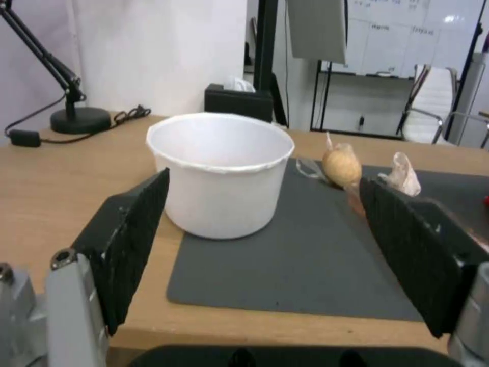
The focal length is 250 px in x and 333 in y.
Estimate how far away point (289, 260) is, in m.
0.332
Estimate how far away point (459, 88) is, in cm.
289.2
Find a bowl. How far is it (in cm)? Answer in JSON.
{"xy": [220, 173], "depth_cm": 29.4}
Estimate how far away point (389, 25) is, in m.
2.651
